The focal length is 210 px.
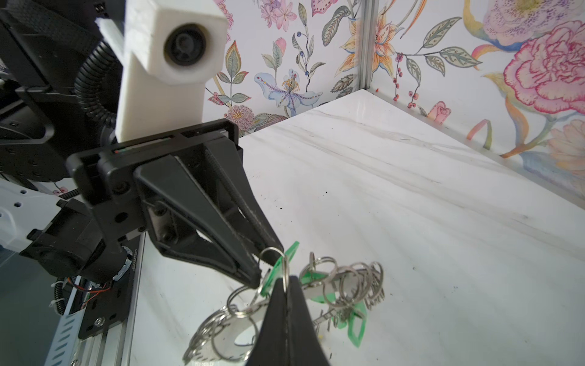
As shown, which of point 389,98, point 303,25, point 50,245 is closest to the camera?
point 50,245

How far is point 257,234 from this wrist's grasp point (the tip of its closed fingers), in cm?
3.2

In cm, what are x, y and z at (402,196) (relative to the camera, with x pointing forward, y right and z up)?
(38.9, 22.4, -4.1)

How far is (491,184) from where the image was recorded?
371mm

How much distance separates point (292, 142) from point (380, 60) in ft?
1.26

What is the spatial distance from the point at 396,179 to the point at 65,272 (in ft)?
1.88

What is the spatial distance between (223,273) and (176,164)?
0.205 ft

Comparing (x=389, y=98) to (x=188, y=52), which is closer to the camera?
(x=188, y=52)

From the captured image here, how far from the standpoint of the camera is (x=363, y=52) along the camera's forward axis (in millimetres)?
657

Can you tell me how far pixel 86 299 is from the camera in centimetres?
35.3

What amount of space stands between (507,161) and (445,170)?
0.456 feet

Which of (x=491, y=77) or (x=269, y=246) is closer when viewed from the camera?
(x=269, y=246)

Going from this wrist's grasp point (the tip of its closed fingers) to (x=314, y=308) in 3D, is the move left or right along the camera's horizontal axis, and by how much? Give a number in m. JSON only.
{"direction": "right", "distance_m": 0.043}

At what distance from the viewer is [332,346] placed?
0.852 feet

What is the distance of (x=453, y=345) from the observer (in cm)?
24.1

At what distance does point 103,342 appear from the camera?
1.015ft

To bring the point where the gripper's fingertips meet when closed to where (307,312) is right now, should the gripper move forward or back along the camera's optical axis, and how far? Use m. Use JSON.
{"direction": "back", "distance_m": 0.023}

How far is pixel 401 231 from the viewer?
34.4cm

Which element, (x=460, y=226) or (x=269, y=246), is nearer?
(x=269, y=246)

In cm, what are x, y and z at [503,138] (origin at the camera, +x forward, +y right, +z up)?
(41.7, 44.7, 6.7)

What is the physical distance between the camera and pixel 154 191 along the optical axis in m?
0.10

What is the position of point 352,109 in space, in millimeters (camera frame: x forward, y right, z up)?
(620, 206, 181)

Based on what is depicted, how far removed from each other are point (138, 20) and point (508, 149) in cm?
61.5

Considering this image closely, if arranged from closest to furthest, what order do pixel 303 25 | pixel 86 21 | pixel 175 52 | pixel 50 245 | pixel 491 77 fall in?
pixel 175 52 < pixel 86 21 < pixel 50 245 < pixel 491 77 < pixel 303 25

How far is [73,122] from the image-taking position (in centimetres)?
14.9

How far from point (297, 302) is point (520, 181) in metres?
0.51

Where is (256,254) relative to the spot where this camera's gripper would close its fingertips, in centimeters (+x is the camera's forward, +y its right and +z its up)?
(2.9, -1.6, 0.4)
